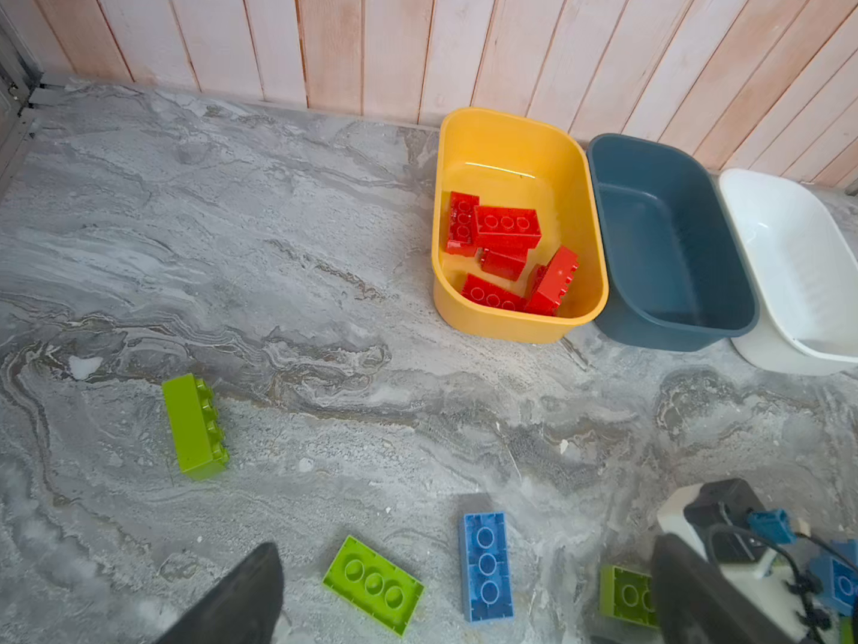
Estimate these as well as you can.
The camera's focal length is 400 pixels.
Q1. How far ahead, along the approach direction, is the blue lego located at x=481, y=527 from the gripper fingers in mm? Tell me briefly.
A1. Close to 143 mm.

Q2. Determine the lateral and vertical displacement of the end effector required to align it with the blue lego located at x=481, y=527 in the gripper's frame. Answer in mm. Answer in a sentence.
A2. Move the gripper 9 mm right and 173 mm down.

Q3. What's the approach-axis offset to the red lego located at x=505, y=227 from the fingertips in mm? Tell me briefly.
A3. 317 mm.

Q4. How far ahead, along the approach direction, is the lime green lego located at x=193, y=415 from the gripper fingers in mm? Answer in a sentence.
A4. That'd be 158 mm.

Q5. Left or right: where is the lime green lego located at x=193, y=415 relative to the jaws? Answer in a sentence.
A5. I'd say left.

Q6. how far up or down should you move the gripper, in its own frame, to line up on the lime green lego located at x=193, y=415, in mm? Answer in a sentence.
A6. Shift 87 mm down.

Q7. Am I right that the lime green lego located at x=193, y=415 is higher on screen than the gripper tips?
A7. Yes.

